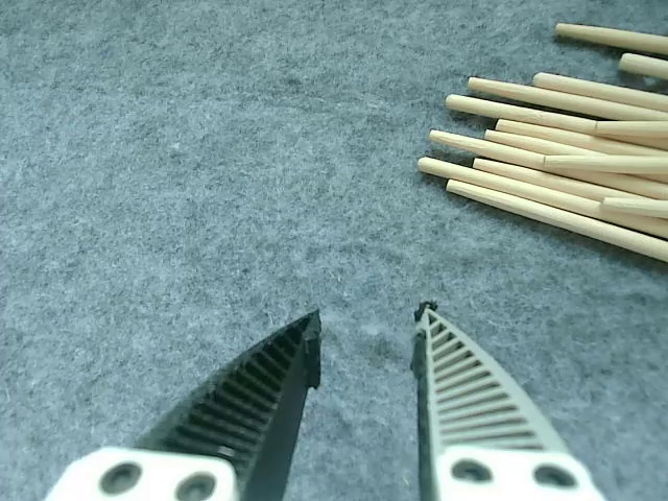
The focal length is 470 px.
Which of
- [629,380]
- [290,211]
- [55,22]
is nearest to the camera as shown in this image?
[629,380]

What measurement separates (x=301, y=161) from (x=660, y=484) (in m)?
0.16

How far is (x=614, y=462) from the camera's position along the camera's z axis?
0.13m

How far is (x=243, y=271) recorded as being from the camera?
0.602 ft

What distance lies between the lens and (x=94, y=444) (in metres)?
0.17

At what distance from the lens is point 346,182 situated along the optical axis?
18.5 centimetres

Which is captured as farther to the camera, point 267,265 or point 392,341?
point 267,265

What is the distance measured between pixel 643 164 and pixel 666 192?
0.01m

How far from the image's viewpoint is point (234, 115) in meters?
0.21

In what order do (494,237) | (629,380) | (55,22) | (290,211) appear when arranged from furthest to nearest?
(55,22) → (290,211) → (494,237) → (629,380)

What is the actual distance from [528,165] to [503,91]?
0.03m

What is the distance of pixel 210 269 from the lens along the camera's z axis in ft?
0.62

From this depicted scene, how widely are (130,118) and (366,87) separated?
0.12 m

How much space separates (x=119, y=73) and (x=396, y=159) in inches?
6.13

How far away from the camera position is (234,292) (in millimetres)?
182

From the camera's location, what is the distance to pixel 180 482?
71 millimetres

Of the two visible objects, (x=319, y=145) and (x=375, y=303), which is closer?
(x=375, y=303)

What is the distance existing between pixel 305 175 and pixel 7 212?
15.1cm

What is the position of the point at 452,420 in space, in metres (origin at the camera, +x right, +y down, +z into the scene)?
(0.023, 0.034, 0.093)

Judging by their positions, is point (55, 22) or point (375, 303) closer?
point (375, 303)

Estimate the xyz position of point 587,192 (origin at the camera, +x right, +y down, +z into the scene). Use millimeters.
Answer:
(83, -19, 154)

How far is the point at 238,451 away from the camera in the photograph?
83 millimetres

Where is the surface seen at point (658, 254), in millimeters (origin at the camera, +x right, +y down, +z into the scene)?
(98, 1, 143)
